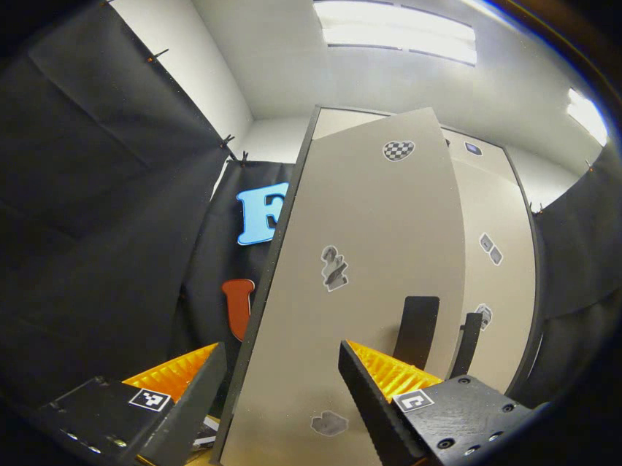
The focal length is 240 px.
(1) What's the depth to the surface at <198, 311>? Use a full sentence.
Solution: In this image, the depth of the surface at <198, 311> is roughly 36.1 in.
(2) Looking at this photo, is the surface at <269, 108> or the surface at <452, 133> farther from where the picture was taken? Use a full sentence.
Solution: Of the surface at <269, 108> and the surface at <452, 133>, the more distant from the viewpoint is the surface at <269, 108>.
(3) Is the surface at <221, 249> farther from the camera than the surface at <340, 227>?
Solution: Yes.
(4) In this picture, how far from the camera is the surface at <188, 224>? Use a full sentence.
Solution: The distance between the lens and the surface at <188, 224> is 38.8 in.
